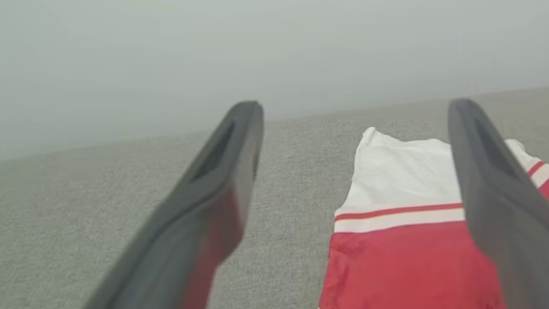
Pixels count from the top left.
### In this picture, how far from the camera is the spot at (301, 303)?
29 cm

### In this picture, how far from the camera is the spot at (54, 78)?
65 cm

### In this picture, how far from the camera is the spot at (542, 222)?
7 cm

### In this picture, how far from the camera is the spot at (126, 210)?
40 cm

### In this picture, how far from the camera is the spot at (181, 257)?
8 cm

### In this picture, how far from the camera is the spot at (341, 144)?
43 cm

